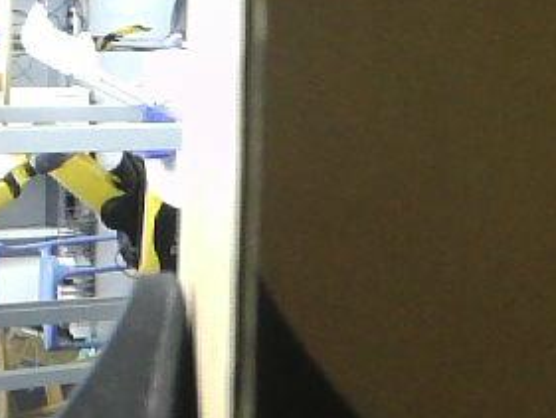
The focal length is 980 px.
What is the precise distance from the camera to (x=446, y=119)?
3.79 inches

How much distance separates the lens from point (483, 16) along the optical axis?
9.4cm

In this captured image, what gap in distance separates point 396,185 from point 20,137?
1.816 meters

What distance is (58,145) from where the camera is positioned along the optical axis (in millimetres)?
1879

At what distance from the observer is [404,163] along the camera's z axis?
9.6 centimetres

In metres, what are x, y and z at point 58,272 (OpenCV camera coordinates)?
(-1.146, 0.333, 5.110)

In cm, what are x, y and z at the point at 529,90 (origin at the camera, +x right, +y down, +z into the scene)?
(2.4, -1.2, 9.7)

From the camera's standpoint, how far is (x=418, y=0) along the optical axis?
0.093 metres

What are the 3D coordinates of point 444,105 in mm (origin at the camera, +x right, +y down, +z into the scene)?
(16, -10, 96)

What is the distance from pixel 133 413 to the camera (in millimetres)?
87

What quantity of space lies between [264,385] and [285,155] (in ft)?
0.069

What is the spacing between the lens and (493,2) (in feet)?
0.309

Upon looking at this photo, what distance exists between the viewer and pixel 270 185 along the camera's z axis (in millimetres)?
93

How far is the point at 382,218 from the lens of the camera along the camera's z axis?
0.318 ft

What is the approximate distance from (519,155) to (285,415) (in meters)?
0.035
